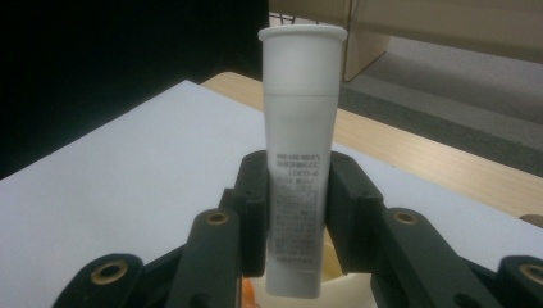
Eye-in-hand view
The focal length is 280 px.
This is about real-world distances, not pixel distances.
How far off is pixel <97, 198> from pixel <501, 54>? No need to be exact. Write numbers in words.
one hundred sixty centimetres

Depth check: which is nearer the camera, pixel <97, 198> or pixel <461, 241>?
pixel <461, 241>

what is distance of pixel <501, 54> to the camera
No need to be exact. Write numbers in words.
one hundred twenty-three centimetres

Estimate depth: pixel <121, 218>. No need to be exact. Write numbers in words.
thirty centimetres

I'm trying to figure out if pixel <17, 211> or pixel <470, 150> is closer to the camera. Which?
pixel <17, 211>

